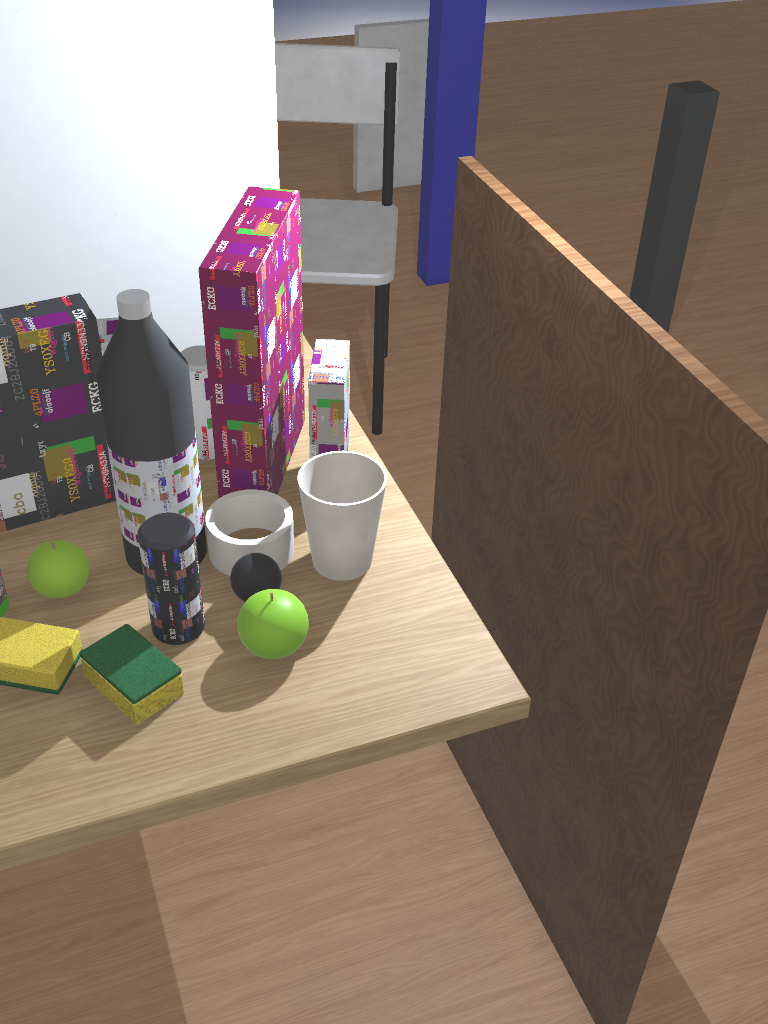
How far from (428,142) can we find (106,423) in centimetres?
244.6

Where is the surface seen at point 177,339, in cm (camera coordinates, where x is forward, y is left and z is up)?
(166.8, 30.9, 25.9)

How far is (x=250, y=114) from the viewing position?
1499 millimetres

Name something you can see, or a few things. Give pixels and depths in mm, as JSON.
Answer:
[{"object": "can", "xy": [172, 578], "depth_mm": 1048}, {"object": "cup", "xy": [342, 524], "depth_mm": 1125}]

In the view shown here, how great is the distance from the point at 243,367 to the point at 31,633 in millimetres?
337

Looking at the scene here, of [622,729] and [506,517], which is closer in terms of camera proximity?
[622,729]

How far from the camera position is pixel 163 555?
102.9 centimetres

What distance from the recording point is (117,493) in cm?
113.5

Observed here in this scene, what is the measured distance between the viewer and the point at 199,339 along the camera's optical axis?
5.515 ft

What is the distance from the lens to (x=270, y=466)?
1.241 m

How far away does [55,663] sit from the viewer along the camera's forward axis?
1.044 m

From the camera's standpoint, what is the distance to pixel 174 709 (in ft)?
3.431

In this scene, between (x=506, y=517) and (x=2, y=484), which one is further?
(x=506, y=517)

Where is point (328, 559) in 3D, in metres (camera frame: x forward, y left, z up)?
(1.168, 0.058, -0.050)

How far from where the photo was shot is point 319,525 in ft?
3.727

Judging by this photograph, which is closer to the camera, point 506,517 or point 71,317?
point 71,317

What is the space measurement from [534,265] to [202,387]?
1.437 feet

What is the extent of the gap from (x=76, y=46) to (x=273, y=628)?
2.625 ft
